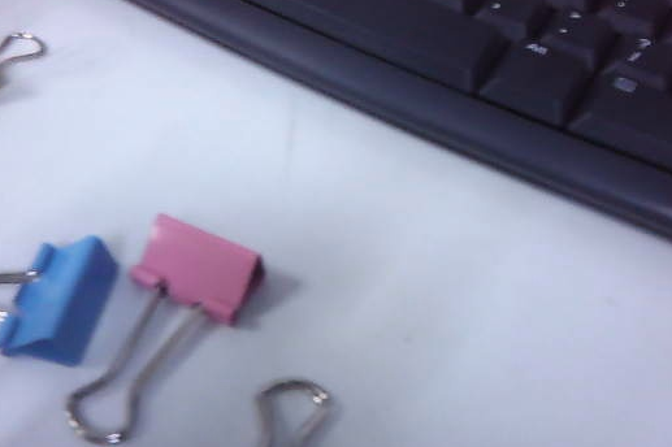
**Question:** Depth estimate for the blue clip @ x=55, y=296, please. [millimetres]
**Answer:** 121

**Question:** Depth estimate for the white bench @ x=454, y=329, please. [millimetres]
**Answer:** 132

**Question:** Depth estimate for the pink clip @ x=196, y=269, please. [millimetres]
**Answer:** 128

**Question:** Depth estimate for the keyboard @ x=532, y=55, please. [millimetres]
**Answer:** 153

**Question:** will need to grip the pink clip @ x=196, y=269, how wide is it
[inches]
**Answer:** 0.6

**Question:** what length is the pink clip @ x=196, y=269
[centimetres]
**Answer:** 2.5

